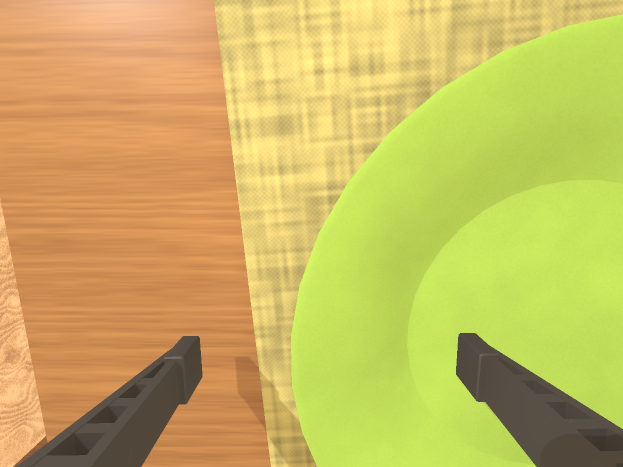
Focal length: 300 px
Tell me how far into the scene the plate at pixel x=479, y=254 sits, measured from the camera.
It's roughly 11.7 cm from the lens.
Depth reading at the spot at pixel x=494, y=335?
About 12.3 cm from the camera.
Estimate the camera's range to the spot at pixel x=500, y=31.
The depth is 10.7 cm.
